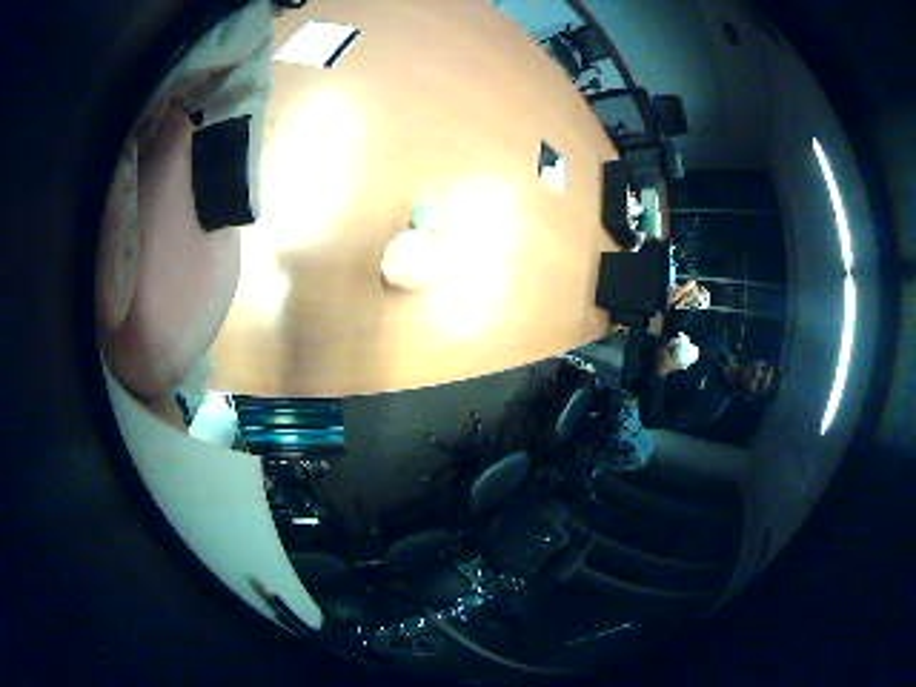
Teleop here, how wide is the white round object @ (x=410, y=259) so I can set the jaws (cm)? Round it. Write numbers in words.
Nine centimetres
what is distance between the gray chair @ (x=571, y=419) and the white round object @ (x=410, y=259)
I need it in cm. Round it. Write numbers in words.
One hundred ninety-six centimetres
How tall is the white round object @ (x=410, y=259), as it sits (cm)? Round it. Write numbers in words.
Nine centimetres
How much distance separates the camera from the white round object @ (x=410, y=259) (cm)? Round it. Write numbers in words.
Thirty-two centimetres
